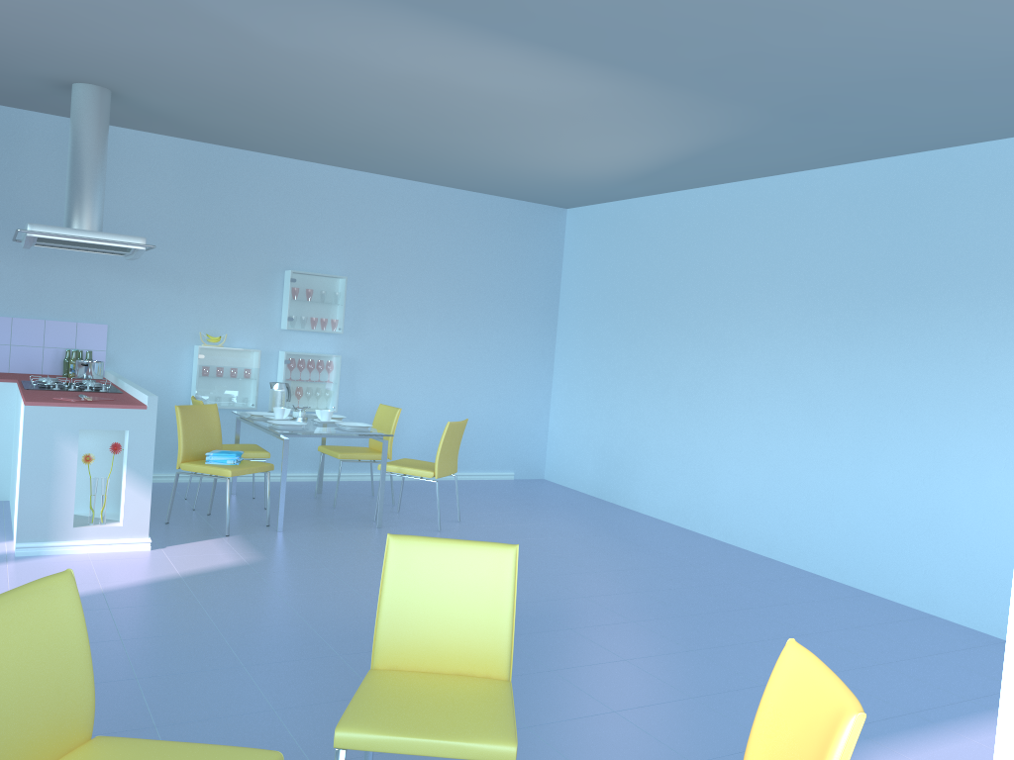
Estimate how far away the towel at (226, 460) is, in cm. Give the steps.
Edge pixels: (205, 460), (241, 461)
Real span ≈ 21.5 cm
Span in the image = √((241 − 205)² + (461 − 460)²) = 36 px
Focal length ≈ 880 px
Depth = focal length × real span / span in the image = 880 × 21.5 / 36 = 525.6 cm
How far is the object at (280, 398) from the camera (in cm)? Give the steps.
Edge pixels: (274, 382), (274, 411)
Real span ≈ 20.9 cm
Span in the image = 411 − 382 = 29 px
Depth = focal length × real span / span in the image = 880 × 20.9 / 29 = 634.2 cm
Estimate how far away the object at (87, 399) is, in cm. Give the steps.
Edge pixels: (52, 399), (114, 399)
Real span ≈ 31.8 cm
Span in the image = 114 − 52 = 62 px
Depth = focal length × real span / span in the image = 880 × 31.8 / 62 = 451.4 cm
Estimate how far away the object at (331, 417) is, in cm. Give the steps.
Edge pixels: (309, 416), (345, 418)
Real span ≈ 25.4 cm
Span in the image = √((345 − 309)² + (418 − 416)²) = 36 px
Depth = focal length × real span / span in the image = 880 × 25.4 / 36 = 620.9 cm
